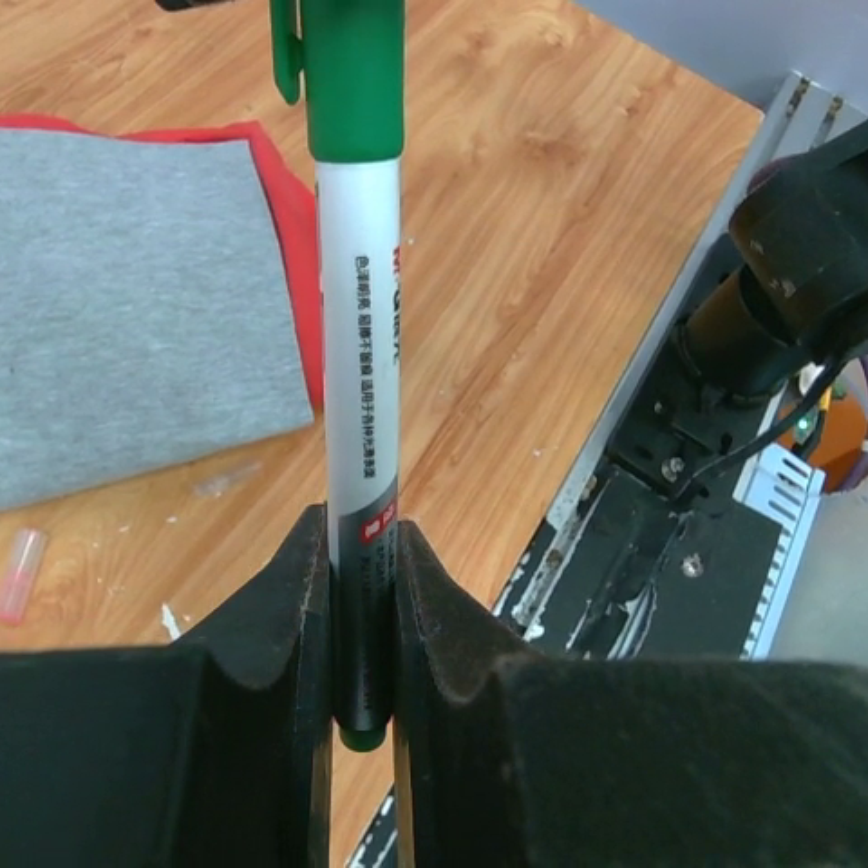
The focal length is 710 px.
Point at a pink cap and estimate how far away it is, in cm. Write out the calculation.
Location: (18, 583)
Endpoints: (4, 623), (34, 530)
Apparent size = √((34 − 4)² + (623 − 530)²) = 98 px
Actual size ≈ 3.9 cm
Distance = focal length × actual size ÷ apparent size = 710 × 3.9 ÷ 98 = 28.3 cm
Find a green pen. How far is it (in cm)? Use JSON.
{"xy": [348, 53], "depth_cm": 7.1}
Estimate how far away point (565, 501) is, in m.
0.366
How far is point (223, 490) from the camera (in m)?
0.334
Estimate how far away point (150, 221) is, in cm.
34.5
